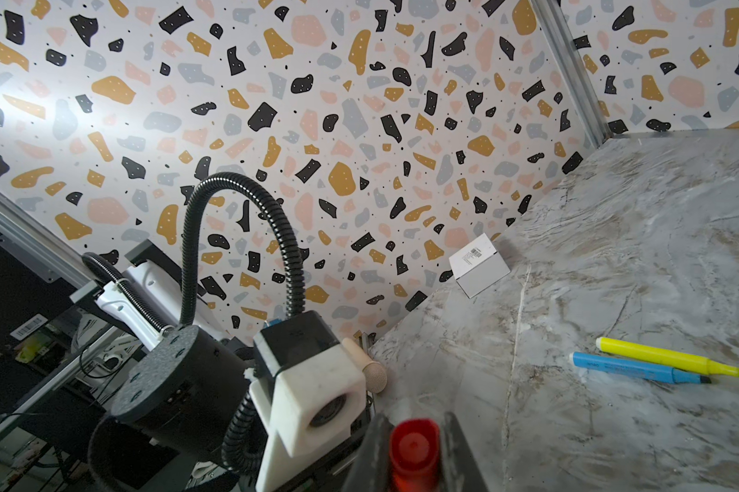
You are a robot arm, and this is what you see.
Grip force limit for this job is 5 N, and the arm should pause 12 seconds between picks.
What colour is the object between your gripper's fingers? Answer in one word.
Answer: Red
What's the white box @ (479,264)'s width? [centimetres]
Answer: 8.9 centimetres, roughly.
Compute the norm of the vector from the red pen cap @ (414,452) to the light blue pen @ (634,366). [centimetres]
Answer: ~33.4 centimetres
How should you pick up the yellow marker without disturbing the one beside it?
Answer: Grip it gently across its barrel, keeping your fingers clear of the blue marker right next to it.
Could you figure out which of the yellow pen @ (668,357) and the red pen cap @ (414,452) is farther away?
Answer: It's the yellow pen.
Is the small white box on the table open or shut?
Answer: It looks shut
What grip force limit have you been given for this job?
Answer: My grip force limit for this job is 5 N.
